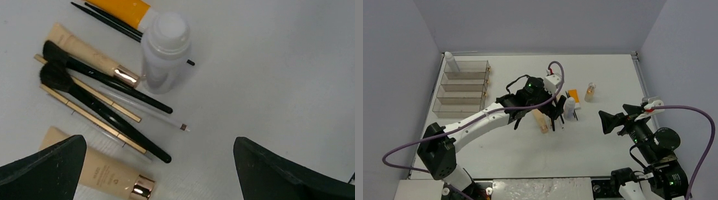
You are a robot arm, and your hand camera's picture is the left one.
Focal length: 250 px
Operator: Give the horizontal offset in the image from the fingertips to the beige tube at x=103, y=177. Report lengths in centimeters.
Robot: left: 6.6 centimeters
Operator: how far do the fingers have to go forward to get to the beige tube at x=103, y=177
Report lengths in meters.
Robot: 0.039 meters
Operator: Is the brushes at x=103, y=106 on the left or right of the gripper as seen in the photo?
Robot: left
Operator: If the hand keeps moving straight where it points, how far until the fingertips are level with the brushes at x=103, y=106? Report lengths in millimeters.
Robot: 119 millimeters
